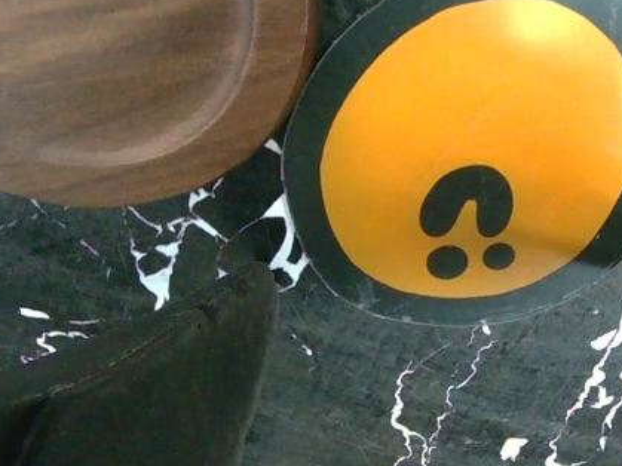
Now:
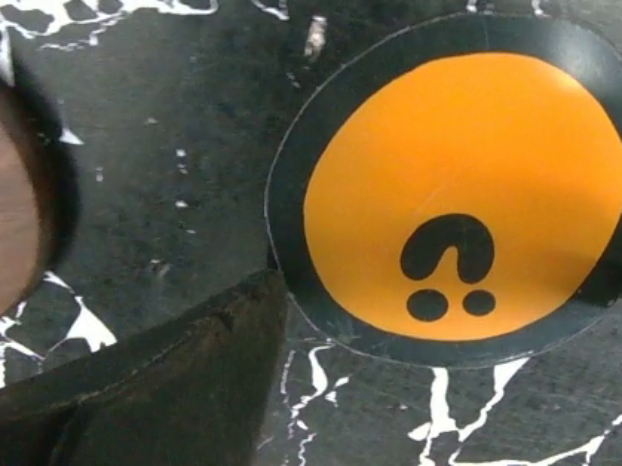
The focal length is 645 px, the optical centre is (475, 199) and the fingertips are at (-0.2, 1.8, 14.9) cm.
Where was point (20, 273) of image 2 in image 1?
[257, 127]
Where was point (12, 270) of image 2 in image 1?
[250, 123]
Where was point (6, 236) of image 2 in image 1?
[257, 80]
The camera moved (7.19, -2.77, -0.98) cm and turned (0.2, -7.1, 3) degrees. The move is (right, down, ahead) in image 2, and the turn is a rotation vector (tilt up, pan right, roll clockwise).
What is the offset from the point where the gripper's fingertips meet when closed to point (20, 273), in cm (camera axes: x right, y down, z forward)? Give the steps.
Match in image 1: (257, 127)
Lens distortion: small
Corrected for the turn = (257, 127) rotated by (-0.2, 7.1, -3) degrees = (340, 141)
Disparity in x = 340 - 20 = 320 px
Pixels from centre = 340 - 475 = -135 px
Depth = (focal length * move right - pixels from centre * move ahead) / disparity = (645 * 7.19 - (-135) * (-0.98)) / 320 = (4637.55 - 132.3) / 320 = 4505.25 / 320 = 14.1 cm
Right of the camera ~ -10.1 cm
Down from the camera ~ 1.7 cm
Offset = (right, down, depth) - fingertips = (-10.1, 1.7, 14.1) - (-0.2, 1.8, 14.9) = (-9.9, -0.1, -0.8) cm
Would closing now pinch that exact spot? no
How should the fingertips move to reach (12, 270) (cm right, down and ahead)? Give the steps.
Match in image 1: (250, 123)
Lens distortion: small
Corrected for the turn = (250, 123) rotated by (-0.2, 7.1, -3) degrees = (333, 137)
Disparity in x = 333 - 12 = 321 px
Pixels from centre = 333 - 475 = -142 px
Depth = (focal length * move right - pixels from centre * move ahead) / disparity = (645 * 7.19 - (-142) * (-0.98)) / 321 = (4637.55 - 139.16) / 321 = 4498.39 / 321 = 14.0 cm
Right of the camera ~ -10.2 cm
Down from the camera ~ 1.6 cm
Offset = (right, down, depth) - fingertips = (-10.2, 1.6, 14.0) - (-0.2, 1.8, 14.9) = (-10.0, -0.2, -0.9) cm
Would closing now pinch that exact spot? no
